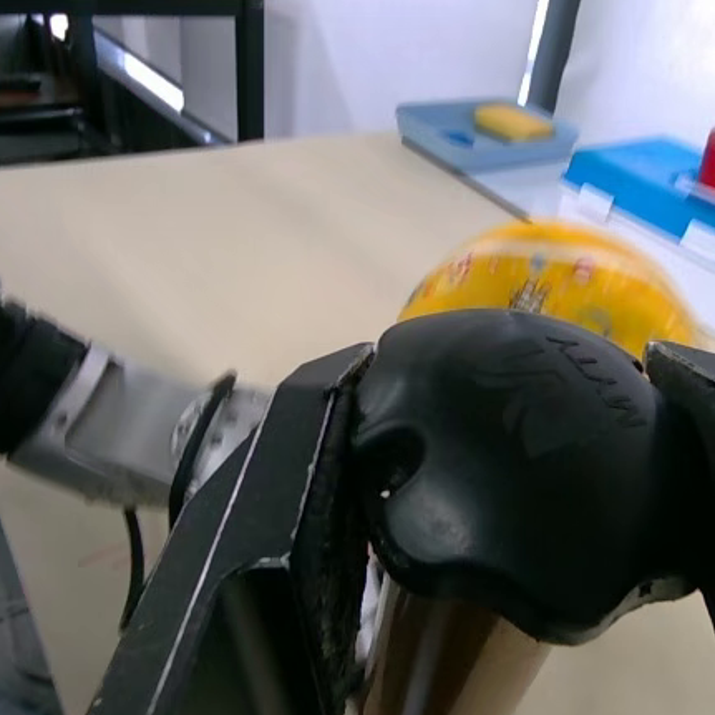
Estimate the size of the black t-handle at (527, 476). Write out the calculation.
True size ≈ 3.8 cm
Edge pixels: (361, 489), (692, 465)
Size in pixels = √((692 - 361)² + (489 - 465)²) = 332 px
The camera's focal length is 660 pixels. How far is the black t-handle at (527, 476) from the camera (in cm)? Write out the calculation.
Depth = focal length × true size / size in pixels = 660 × 3.8 / 332 = 7.6 cm
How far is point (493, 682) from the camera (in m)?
0.090
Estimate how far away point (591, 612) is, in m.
0.063
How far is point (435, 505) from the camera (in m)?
0.067
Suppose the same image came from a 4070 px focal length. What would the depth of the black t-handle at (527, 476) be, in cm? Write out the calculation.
Depth = focal length × true size / size in pixels = 4070 × 3.8 / 332 = 46.6 cm
